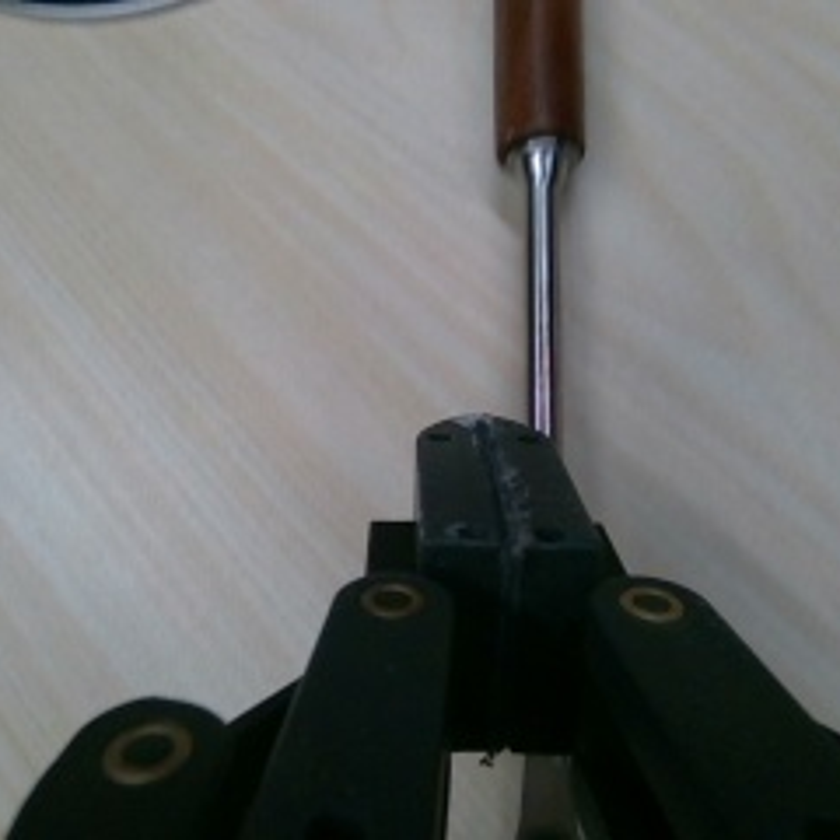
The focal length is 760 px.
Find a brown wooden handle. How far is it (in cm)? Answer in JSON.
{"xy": [530, 47], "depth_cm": 14.7}
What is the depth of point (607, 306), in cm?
15.0
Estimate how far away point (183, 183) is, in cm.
16.6
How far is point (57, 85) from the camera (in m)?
0.176
